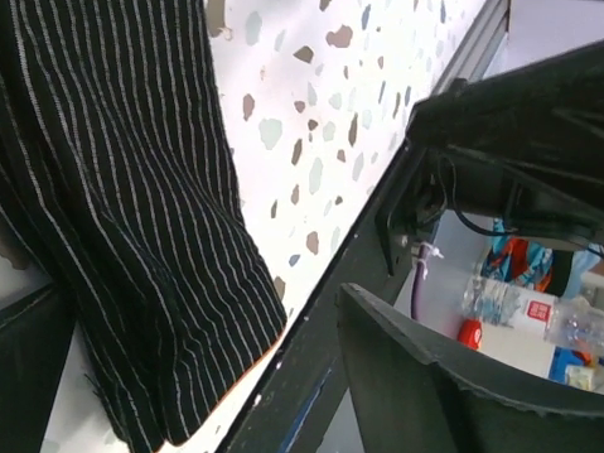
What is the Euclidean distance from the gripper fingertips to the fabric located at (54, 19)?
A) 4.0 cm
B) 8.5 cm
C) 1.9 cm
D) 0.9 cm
B) 8.5 cm
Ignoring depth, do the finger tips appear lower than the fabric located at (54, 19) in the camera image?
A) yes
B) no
A) yes
